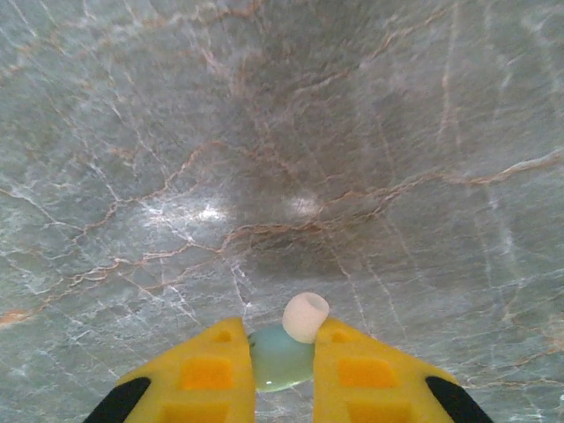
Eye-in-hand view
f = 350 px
Next, the distance between the spot at (277, 343) and the spot at (119, 297). Answer in metres.
The spot at (119, 297) lies at a distance from the spot at (277, 343) of about 0.063 meters.
how about the spot at (271, 252), is it farther than 0.04 meters from the camera
yes
What's the front-to-back distance from the spot at (372, 53) to the spot at (53, 228), relative to the camera, in metres?
The depth offset of the spot at (53, 228) relative to the spot at (372, 53) is 0.030 meters.
Straight-line distance, the spot at (365, 33) to the spot at (372, 53), in metres?
The actual distance between the spot at (365, 33) and the spot at (372, 53) is close to 0.004 meters.
is the spot at (119, 297) behind the spot at (365, 33) depth-wise
yes
Depth to the spot at (9, 265), please. Answer in metres.
The scene depth at the spot at (9, 265) is 0.112 meters.
If I'm looking through this camera, how far away is the spot at (277, 343), in metres?
Looking through the camera, the spot at (277, 343) is about 0.084 meters away.
